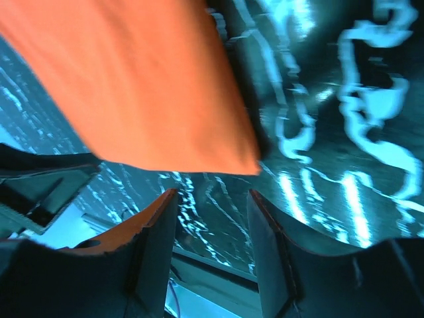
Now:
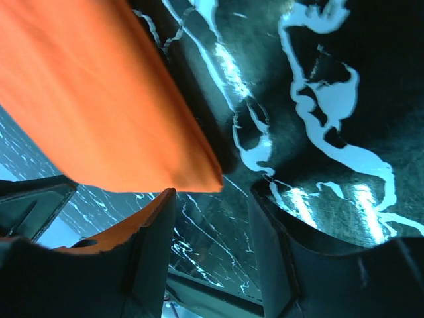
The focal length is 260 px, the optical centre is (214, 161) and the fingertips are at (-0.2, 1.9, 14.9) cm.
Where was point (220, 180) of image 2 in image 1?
[258, 164]
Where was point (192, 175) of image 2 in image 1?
[234, 158]
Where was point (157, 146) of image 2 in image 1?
[204, 130]
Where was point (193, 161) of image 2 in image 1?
[236, 146]
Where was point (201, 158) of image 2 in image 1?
[245, 144]
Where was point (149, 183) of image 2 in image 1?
[187, 163]
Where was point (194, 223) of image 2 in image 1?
[216, 204]
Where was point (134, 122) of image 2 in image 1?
[186, 107]
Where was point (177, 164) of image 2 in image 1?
[222, 147]
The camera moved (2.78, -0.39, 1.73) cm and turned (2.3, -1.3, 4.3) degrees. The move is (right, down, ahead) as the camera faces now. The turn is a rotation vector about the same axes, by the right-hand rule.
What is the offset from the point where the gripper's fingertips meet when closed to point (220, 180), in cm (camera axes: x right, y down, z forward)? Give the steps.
Same point in image 1: (258, 164)
Lens distortion: small
Corrected for the turn = (258, 164) rotated by (-2.3, 1.3, -4.3) degrees = (265, 171)
Disparity in x = 265 - 220 = 45 px
Pixels from centre = 265 - 214 = 51 px
Depth = (focal length * move right - pixels from centre * move ahead) / disparity = (260 * 2.78 - 51 * 1.73) / 45 = (722.8 - 88.23) / 45 = 634.57 / 45 = 14.1 cm
Right of the camera = (x - centre x) * depth / focal length = (220 - 214) * 14.1 / 260 = 0.3 cm
Down from the camera = (y - centre y) * depth / focal length = (180 - 161) * 14.1 / 260 = 1.0 cm
Offset = (right, down, depth) - fingertips = (0.3, 1.0, 14.1) - (-0.2, 1.9, 14.9) = (0.5, -0.9, -0.8) cm
If I closed now, would that point be between the fingertips? maybe
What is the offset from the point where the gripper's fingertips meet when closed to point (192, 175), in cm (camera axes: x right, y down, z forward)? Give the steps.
Same point in image 1: (234, 158)
Lens distortion: small
Corrected for the turn = (234, 158) rotated by (-2.3, 1.3, -4.3) degrees = (240, 167)
Disparity in x = 240 - 192 = 48 px
Pixels from centre = 240 - 214 = 26 px
Depth = (focal length * move right - pixels from centre * move ahead) / disparity = (260 * 2.78 - 26 * 1.73) / 48 = (722.8 - 44.98) / 48 = 677.82 / 48 = 14.1 cm
Right of the camera = (x - centre x) * depth / focal length = (192 - 214) * 14.1 / 260 = -1.2 cm
Down from the camera = (y - centre y) * depth / focal length = (175 - 161) * 14.1 / 260 = 0.8 cm
Offset = (right, down, depth) - fingertips = (-1.2, 0.8, 14.1) - (-0.2, 1.9, 14.9) = (-1.0, -1.1, -0.8) cm
If I closed now, would that point be between the fingertips? maybe
